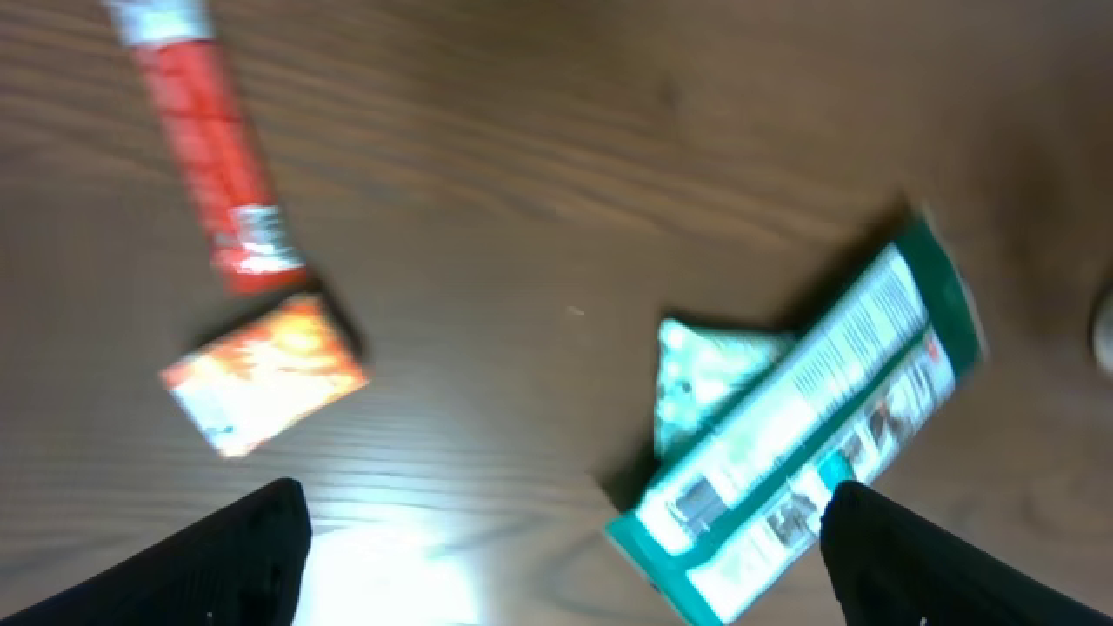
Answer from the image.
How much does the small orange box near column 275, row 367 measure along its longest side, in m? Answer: close to 0.075 m
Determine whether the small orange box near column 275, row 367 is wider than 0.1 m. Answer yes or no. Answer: no
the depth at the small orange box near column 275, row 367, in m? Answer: I'd say 0.270 m.
